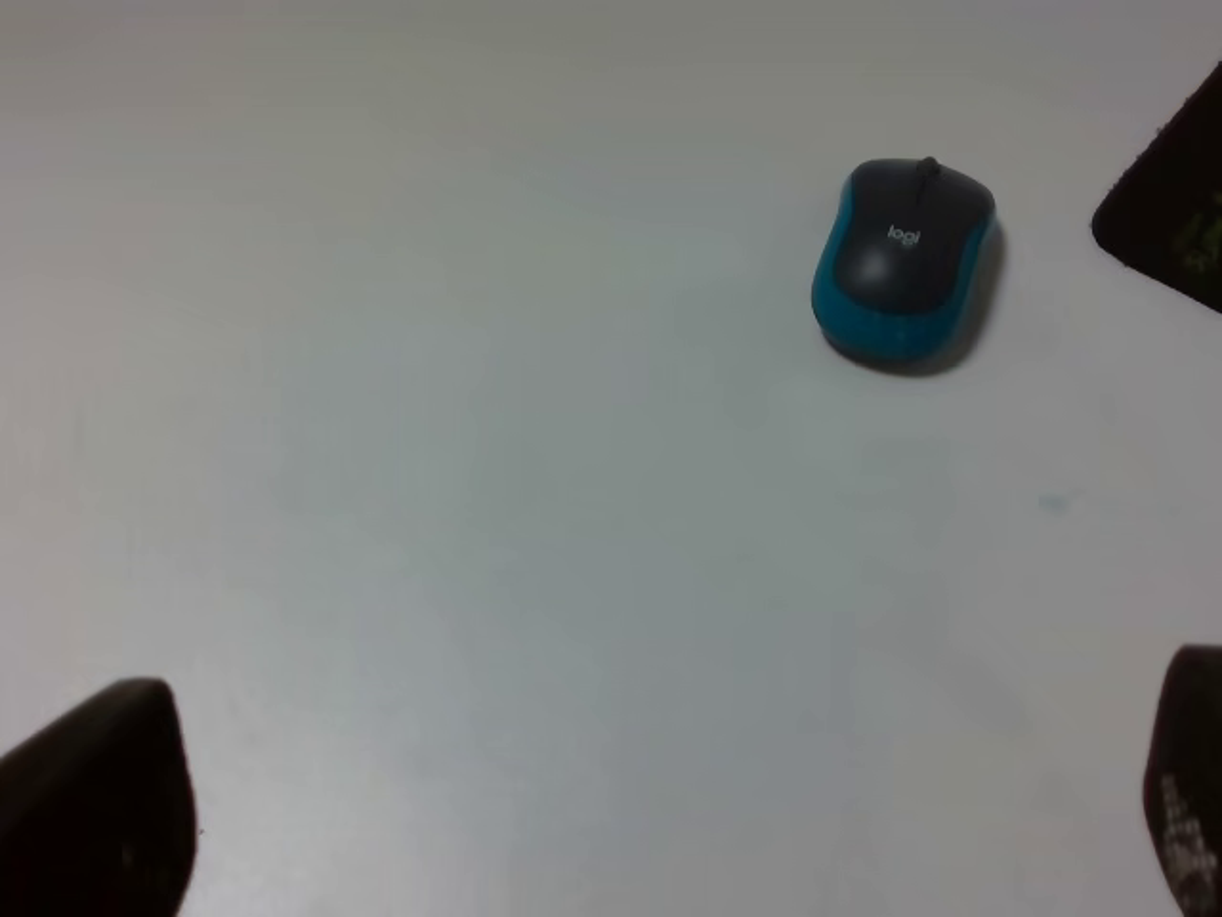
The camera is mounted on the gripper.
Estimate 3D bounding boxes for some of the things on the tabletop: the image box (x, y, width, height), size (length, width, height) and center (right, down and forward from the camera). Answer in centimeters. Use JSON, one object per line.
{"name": "blue black computer mouse", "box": [811, 159, 184, 204], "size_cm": [7.1, 5.3, 4.2], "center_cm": [10.5, -6.9, 42.8]}

